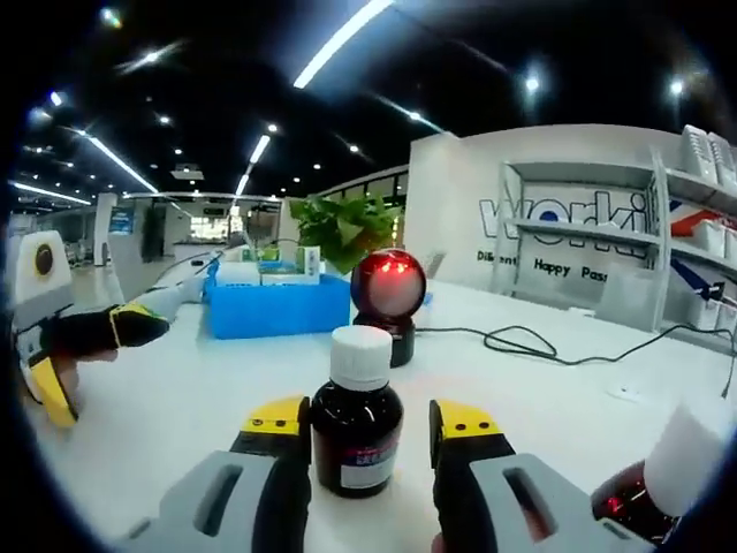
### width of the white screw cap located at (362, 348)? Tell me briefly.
Around 2.6 cm across.

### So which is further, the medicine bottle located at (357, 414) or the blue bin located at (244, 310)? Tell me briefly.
That's the blue bin.

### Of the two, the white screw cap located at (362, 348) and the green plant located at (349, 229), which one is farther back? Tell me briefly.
the green plant

